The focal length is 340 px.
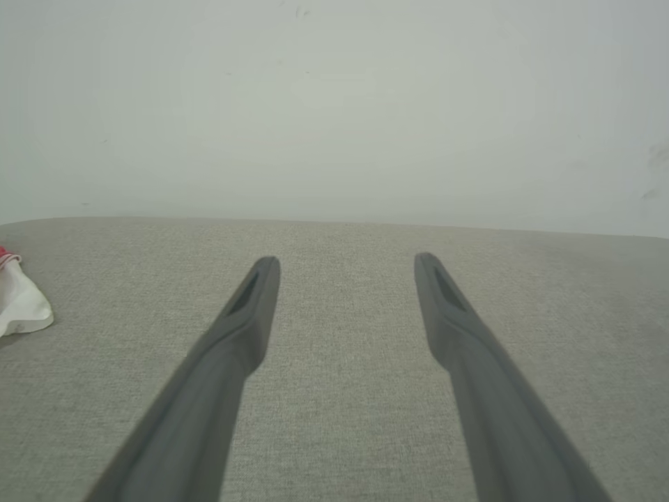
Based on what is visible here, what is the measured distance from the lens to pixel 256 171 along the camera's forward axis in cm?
60.1

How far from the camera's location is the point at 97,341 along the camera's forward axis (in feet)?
0.867

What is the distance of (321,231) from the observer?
0.443 metres

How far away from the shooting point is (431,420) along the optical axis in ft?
0.724

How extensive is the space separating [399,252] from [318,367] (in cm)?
18.8

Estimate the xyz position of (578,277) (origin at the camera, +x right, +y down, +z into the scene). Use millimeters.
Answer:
(282, 31, 372)

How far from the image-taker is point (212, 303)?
30.4 cm

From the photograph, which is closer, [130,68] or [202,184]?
[130,68]

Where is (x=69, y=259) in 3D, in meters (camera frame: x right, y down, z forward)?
(-0.268, 0.008, 0.360)

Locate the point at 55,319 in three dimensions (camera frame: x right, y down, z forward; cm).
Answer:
(-22.1, 5.4, 28.2)

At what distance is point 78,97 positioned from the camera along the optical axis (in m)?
0.529

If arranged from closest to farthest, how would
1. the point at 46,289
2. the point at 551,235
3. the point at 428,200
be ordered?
the point at 46,289 → the point at 551,235 → the point at 428,200

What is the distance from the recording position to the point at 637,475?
192 mm

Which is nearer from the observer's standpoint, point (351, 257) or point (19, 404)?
point (19, 404)

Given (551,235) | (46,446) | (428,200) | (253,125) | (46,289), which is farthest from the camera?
(428,200)

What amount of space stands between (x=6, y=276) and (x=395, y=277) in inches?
14.05

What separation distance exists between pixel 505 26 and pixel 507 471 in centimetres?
64.2

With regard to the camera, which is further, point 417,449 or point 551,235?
point 551,235

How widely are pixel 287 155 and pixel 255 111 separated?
0.084m

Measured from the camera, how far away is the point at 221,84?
528mm

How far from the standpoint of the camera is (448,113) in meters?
0.563

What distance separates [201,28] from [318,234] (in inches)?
13.75

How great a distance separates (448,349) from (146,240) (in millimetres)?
401
